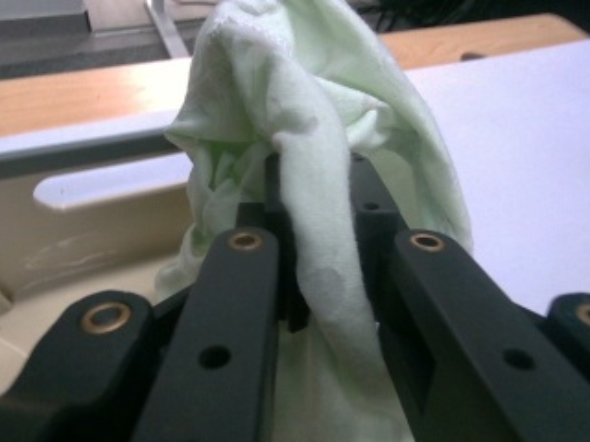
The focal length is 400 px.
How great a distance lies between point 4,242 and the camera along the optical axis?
0.607 ft

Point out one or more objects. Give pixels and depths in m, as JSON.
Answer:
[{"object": "pale green cloth", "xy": [329, 139], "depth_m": 0.090}]

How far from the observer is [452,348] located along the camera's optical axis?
59 mm

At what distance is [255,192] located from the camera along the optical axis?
0.113 metres

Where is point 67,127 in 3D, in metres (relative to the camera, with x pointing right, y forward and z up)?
(-0.169, 0.292, 0.069)

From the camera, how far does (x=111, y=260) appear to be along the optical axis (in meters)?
0.226

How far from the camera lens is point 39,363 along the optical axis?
53mm

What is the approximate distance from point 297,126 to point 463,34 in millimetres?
524

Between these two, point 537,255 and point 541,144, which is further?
point 541,144

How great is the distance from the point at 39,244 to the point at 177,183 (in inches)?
2.91

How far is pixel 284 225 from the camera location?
0.289 ft

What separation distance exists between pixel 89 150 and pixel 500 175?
0.316 m

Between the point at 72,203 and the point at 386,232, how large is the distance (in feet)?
0.537

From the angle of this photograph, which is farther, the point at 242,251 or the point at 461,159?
the point at 461,159

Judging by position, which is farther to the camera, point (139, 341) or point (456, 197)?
point (456, 197)

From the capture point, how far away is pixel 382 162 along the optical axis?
12.7cm

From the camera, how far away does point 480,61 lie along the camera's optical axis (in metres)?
0.453

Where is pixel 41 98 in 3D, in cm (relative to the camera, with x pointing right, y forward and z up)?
(-21.8, 33.6, 10.5)
